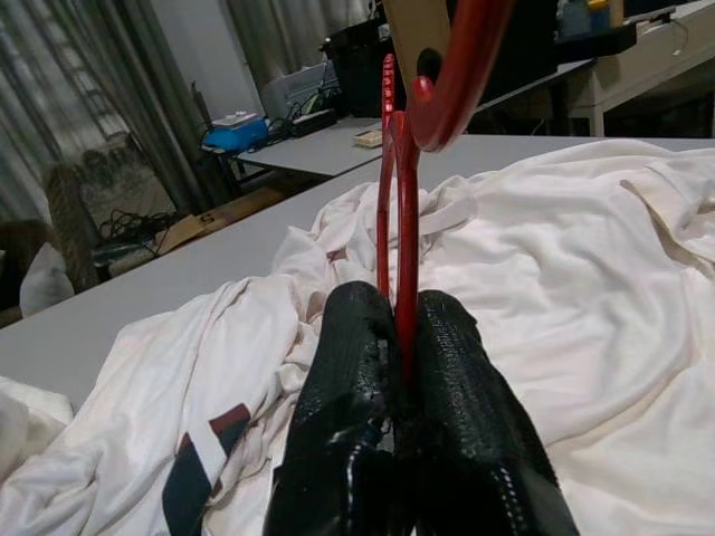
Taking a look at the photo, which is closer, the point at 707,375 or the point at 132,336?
the point at 707,375

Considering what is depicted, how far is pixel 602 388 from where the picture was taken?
223mm

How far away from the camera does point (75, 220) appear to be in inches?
48.05

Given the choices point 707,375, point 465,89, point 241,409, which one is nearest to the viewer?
point 465,89

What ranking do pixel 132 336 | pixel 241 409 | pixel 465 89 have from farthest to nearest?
pixel 132 336 > pixel 241 409 > pixel 465 89

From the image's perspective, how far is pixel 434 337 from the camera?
0.246 ft

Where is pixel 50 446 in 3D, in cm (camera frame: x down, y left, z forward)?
(10.6, 18.1, 26.9)

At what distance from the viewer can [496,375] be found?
68mm

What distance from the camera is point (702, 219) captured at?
29.5cm

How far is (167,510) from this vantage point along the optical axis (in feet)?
0.73

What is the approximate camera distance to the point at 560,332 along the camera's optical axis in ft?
0.89

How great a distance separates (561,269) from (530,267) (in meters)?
0.02

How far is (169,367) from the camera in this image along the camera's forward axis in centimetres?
31.4

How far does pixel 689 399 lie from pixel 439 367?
0.662 ft

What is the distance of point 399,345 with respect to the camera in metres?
0.08

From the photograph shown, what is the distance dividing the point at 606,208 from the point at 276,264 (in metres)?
0.30

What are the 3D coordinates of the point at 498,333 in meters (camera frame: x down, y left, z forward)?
(0.042, -0.090, 0.285)

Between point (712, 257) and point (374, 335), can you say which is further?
point (712, 257)

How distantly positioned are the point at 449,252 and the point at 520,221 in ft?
0.20

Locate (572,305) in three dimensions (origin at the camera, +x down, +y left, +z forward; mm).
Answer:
(24, -137, 285)

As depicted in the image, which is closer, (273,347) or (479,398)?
(479,398)

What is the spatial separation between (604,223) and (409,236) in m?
0.28
